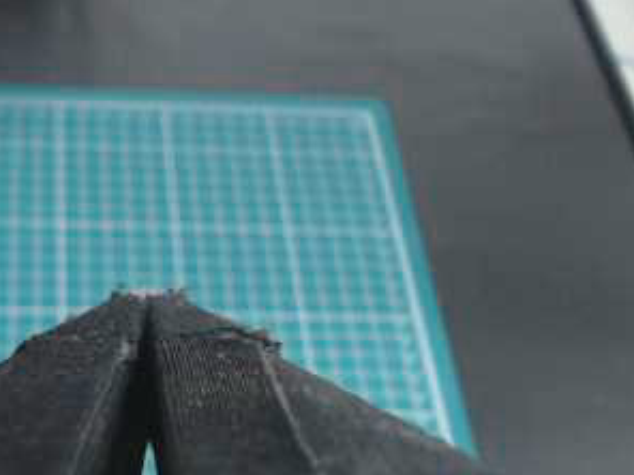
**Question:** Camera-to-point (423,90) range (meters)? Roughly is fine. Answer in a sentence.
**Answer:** Point (423,90) has a depth from the camera of 0.73 m.

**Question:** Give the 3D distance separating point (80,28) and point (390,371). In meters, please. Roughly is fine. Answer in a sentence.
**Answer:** The vector from point (80,28) to point (390,371) has a length of 0.26 m.

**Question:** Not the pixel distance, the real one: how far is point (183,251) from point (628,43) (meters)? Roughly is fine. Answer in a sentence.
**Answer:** Point (183,251) and point (628,43) are 1.86 m apart.

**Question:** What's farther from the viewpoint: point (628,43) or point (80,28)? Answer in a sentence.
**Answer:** Checking point (628,43) against point (80,28), the farther from the camera turns out to be point (628,43).

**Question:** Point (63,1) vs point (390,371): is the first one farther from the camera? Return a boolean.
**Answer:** true

